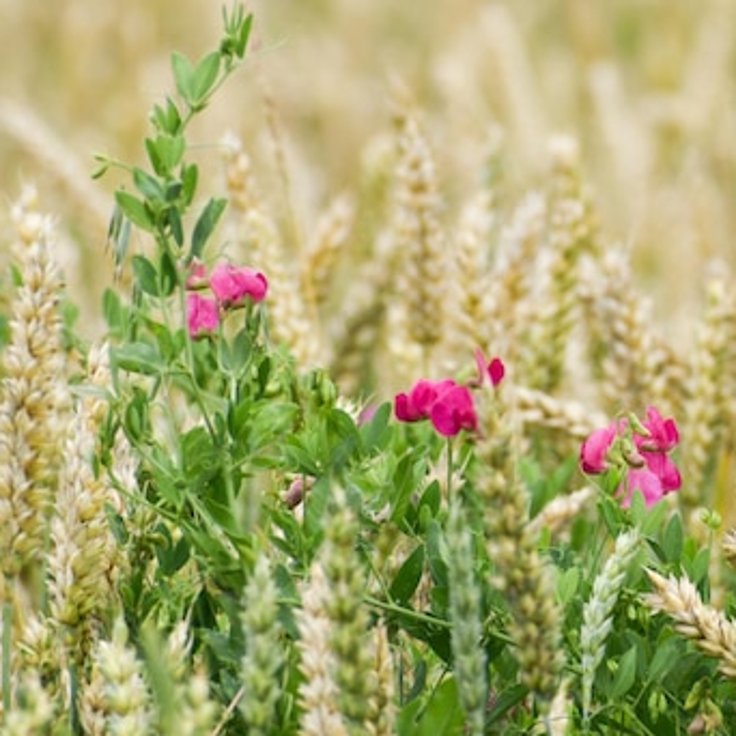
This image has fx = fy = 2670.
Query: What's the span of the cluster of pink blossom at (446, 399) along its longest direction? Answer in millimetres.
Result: about 27 mm
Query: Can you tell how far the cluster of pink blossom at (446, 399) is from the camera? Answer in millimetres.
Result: about 622 mm
